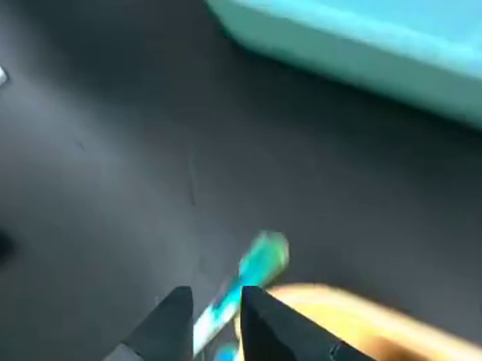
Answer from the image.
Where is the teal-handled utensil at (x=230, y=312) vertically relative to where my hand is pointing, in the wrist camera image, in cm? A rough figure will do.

down: 8 centimetres

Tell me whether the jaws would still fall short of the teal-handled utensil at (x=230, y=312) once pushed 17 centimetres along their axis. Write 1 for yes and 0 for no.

0

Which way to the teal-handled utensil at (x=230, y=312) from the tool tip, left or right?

right

